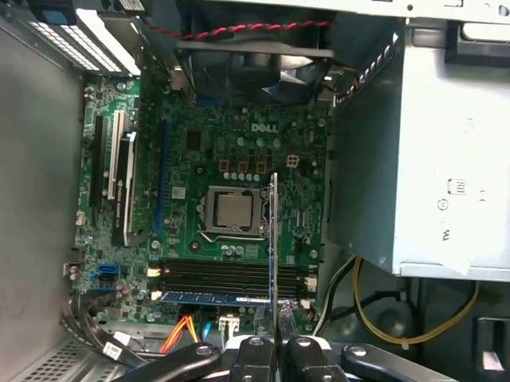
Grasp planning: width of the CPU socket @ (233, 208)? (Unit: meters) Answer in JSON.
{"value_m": 0.059}
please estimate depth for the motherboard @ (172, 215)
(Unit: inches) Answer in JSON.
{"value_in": 12.4}
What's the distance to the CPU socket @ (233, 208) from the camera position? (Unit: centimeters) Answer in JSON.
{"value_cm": 31.1}
